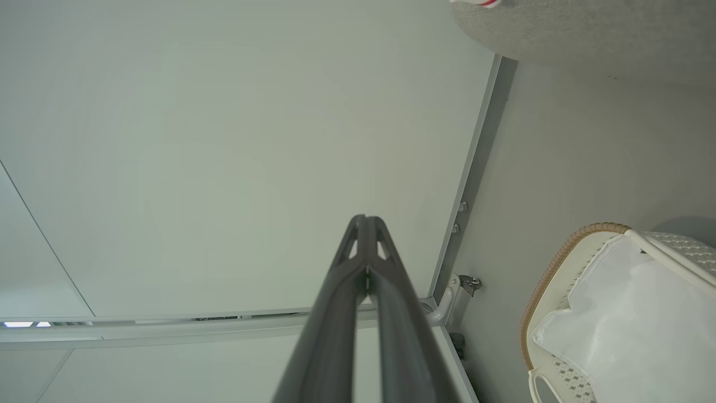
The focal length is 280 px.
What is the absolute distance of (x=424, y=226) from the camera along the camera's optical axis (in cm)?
92.0

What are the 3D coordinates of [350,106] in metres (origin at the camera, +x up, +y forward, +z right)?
(0.285, 0.675, -0.021)

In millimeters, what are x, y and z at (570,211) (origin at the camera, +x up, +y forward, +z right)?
(22, 561, 439)

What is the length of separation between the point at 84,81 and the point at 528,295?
112.7 cm

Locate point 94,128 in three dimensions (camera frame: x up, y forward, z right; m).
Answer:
(0.214, 0.602, -0.606)

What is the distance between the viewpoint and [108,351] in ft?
2.544

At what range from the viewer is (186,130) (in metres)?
0.642

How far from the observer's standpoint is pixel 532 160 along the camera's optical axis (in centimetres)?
65.9

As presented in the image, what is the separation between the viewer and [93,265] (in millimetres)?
809

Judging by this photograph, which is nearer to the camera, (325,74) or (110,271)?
(325,74)

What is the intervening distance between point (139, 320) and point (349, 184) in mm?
919

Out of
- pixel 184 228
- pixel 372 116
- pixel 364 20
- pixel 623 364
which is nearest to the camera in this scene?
pixel 623 364

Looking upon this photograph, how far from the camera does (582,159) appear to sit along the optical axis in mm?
529

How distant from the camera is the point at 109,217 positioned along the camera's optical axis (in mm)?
732

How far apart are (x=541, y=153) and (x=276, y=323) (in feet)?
3.018

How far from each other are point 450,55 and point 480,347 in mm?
874

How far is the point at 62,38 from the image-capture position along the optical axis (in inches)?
19.71

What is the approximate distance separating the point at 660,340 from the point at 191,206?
98.8 cm

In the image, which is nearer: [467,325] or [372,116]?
[372,116]

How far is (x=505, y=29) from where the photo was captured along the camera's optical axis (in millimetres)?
280

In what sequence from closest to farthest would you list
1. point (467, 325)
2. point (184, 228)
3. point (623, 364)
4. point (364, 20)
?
1. point (623, 364)
2. point (364, 20)
3. point (184, 228)
4. point (467, 325)

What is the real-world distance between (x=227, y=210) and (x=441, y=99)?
0.648 meters

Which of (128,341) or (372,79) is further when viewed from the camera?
(128,341)
